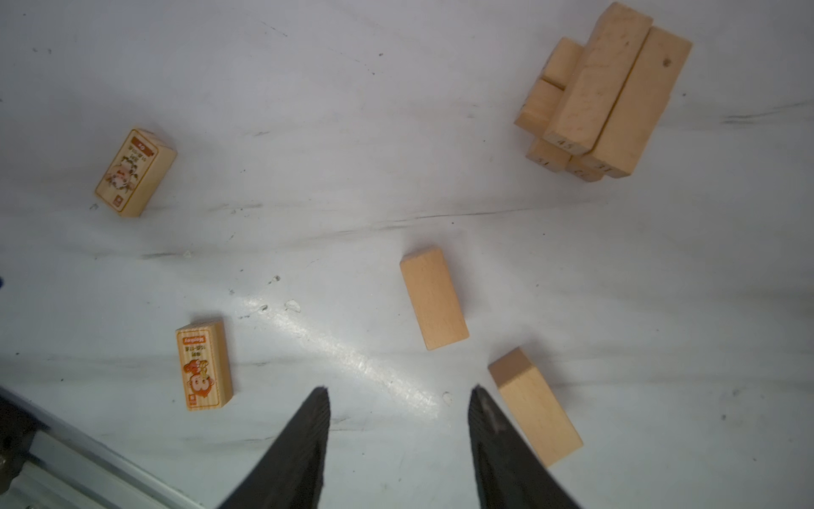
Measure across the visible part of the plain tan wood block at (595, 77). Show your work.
True size ≈ 2.7 cm
Edge pixels: (575, 68), (620, 90)
Size in pixels = √((620 - 575)² + (90 - 68)²) = 50 px
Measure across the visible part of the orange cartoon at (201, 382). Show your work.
True size ≈ 2.8 cm
Edge pixels: (193, 359), (206, 396)
Size in pixels = √((206 - 193)² + (396 - 359)²) = 39 px
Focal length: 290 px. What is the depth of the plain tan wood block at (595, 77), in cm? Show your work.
Distance from the camera = focal length · true size / size in pixels = 290 · 2.7 / 50 = 15.7 cm
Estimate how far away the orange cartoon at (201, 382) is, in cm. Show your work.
Distance from the camera = focal length · true size / size in pixels = 290 · 2.8 / 39 = 20.8 cm
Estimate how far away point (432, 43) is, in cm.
21.0
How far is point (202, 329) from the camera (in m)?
0.22
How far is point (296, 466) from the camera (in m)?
0.07
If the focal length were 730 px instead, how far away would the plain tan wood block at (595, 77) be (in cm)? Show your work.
Distance from the camera = focal length · true size / size in pixels = 730 · 2.7 / 50 = 39.4 cm
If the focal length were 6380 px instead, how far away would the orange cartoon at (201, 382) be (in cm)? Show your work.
Distance from the camera = focal length · true size / size in pixels = 6380 · 2.8 / 39 = 458.1 cm
